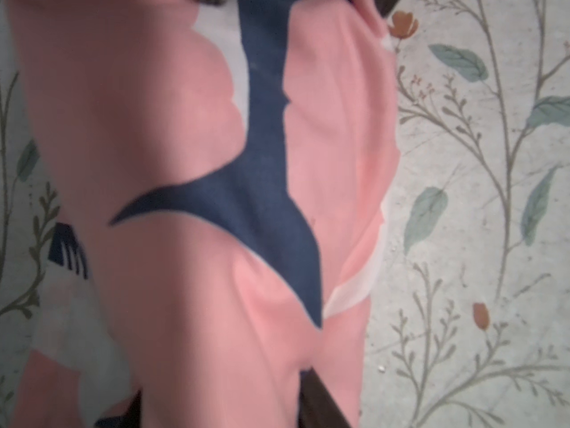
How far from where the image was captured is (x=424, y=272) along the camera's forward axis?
12.0 cm

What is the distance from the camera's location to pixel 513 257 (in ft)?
0.411

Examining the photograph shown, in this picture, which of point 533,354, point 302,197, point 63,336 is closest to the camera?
point 302,197

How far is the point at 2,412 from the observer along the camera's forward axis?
9.5cm

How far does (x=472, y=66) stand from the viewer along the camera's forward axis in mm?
134

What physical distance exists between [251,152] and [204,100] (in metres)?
0.017

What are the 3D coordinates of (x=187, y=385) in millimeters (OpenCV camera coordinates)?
(-20, 32, 59)

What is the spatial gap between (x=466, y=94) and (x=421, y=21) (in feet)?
0.111

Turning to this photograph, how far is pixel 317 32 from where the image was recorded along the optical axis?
3.20 inches

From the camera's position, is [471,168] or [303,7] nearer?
[303,7]

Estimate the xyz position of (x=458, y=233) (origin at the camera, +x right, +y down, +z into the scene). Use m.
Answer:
(0.061, 0.006, 0.124)

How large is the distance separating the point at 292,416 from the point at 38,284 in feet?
0.334

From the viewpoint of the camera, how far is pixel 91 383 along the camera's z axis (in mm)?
97

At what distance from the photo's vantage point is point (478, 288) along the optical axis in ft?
0.401

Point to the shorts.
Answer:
(179, 193)

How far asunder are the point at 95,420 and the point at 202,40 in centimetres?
11.9

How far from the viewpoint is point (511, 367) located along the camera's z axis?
12.0 cm

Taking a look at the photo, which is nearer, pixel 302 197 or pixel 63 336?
pixel 302 197
